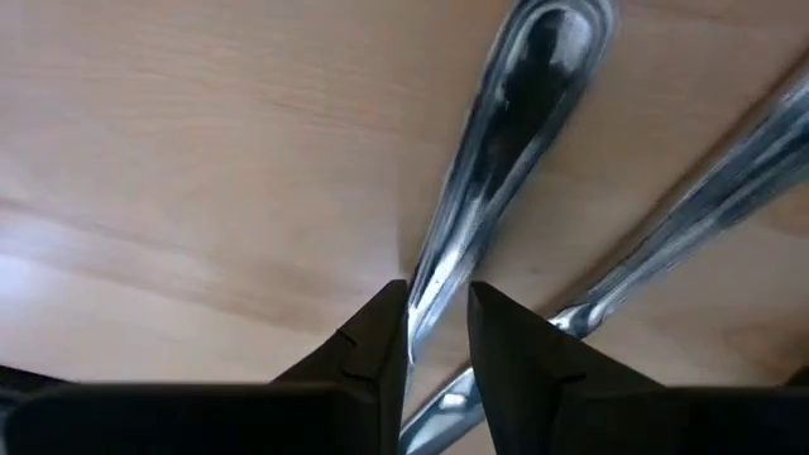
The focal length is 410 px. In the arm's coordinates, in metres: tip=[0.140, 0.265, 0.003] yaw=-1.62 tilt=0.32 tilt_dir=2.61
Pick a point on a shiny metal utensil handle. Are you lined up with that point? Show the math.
Shiny metal utensil handle: at (762, 168)
Going straight down, the gripper lands at: (445, 286)
Offset right in the picture ≈ 0.063 m
Offset up in the picture ≈ 0.039 m
Picture right, in the arm's axes = (cos(yaw), sin(yaw)) = (cos(-1.62), sin(-1.62)) = (-0.049, -0.999)
Picture up, in the arm's axes = (-sin(yaw), cos(yaw)) = (0.999, -0.049)
Move = offset right × picture right + offset up × picture up = 0.063 × (-0.049, -0.999) + 0.039 × (0.999, -0.049) = (0.036, -0.065) m
New position = tip + move = (0.140, 0.265) + (0.036, -0.065) = (0.176, 0.200) m
Distance to move = √(0.036² + (-0.065)²) = 0.074 m
Lined up (within 0.02 m)? 0.074 ≥ 0.02, so no
